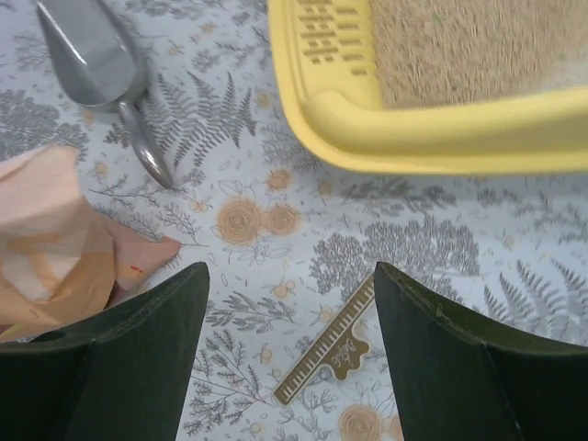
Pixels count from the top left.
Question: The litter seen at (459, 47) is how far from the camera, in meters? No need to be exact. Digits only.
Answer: 0.32

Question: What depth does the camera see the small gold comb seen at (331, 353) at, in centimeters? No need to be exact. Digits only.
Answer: 33

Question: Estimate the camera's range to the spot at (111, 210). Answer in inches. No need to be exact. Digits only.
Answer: 14

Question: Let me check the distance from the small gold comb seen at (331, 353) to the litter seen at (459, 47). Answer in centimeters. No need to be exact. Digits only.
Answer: 30

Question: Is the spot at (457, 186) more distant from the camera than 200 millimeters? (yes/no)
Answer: yes

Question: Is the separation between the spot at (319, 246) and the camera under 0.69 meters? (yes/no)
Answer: yes

